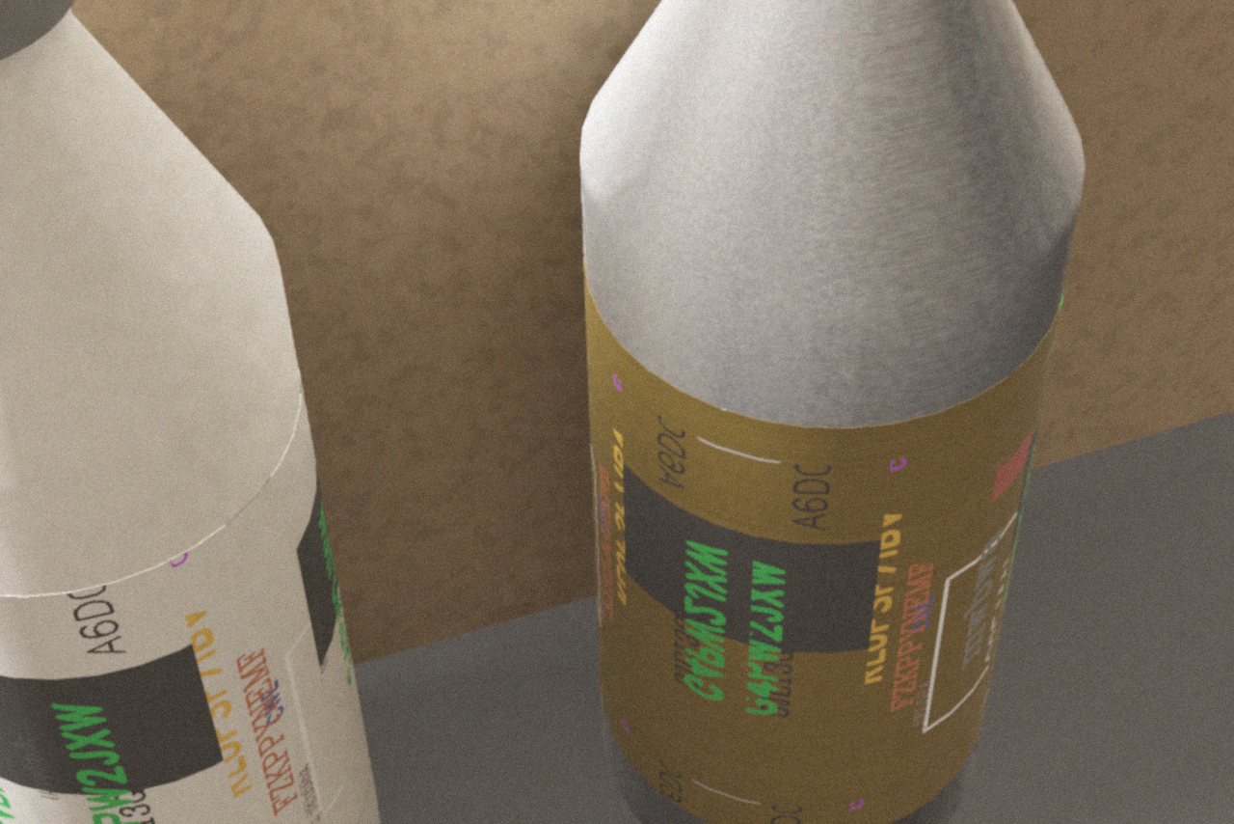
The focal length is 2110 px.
From the viewpoint of this shot, is the spot at pixel (1096, 167) under 29 centimeters away?

No

The spot at pixel (1213, 295) farther than the spot at pixel (714, 283) by?

13.8 centimeters

Is the spot at pixel (1095, 29) less than 18 centimeters out from the lens?

No

How far does the camera sit from the spot at pixel (1111, 78)?

34.7 centimeters

